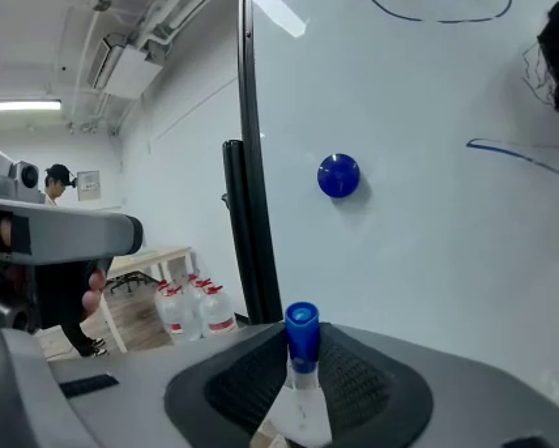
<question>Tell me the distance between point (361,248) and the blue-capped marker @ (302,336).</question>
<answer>71mm</answer>
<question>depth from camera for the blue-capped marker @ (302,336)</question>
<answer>95mm</answer>
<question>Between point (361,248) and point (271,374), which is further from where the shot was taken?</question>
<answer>Point (361,248)</answer>
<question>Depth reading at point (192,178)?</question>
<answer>1919mm</answer>
